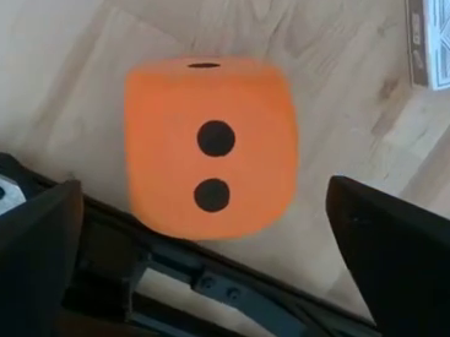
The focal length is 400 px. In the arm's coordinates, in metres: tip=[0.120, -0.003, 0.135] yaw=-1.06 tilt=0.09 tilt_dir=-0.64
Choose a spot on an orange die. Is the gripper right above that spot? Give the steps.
Orange die: pixel (210, 121)
Spot straight below the gripper: (176, 118)
Gap right in the image ≈ 0.015 m
Gap up in the image ≈ -0.002 m
Image right, in the arm's axes = (cos(yaw), sin(yaw)) = (cos(-1.06), sin(-1.06)) = (0.489, -0.872)
Image up, in the arm's axes = (-sin(yaw), cos(yaw)) = (0.872, 0.489)
Move = gap right × image right + gap up × image up = 0.015 × (0.489, -0.872) + (-0.002) × (0.872, 0.489) = (0.006, -0.014) m
Goal = tip + move = (0.120, -0.003) + (0.006, -0.014) = (0.126, -0.017) m
Length of the move = √(0.006² + (-0.014)²) = 0.015 m
Lined up (within 0.02 m)? 0.015 < 0.02, so yes
